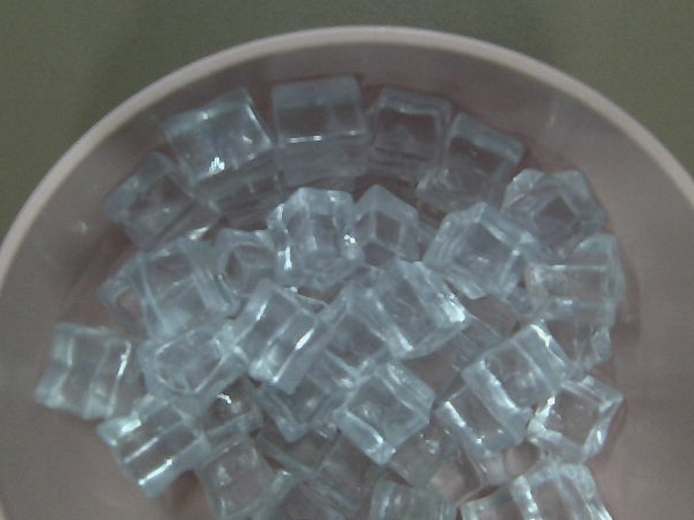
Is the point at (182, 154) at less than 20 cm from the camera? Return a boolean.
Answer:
true
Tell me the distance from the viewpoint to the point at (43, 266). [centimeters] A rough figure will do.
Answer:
15 cm
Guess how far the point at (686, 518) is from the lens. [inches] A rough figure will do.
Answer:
6 in
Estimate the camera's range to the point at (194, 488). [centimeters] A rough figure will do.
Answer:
19 cm
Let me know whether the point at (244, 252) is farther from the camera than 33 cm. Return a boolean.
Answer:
false
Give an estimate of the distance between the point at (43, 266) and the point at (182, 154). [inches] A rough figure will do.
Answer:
2 in
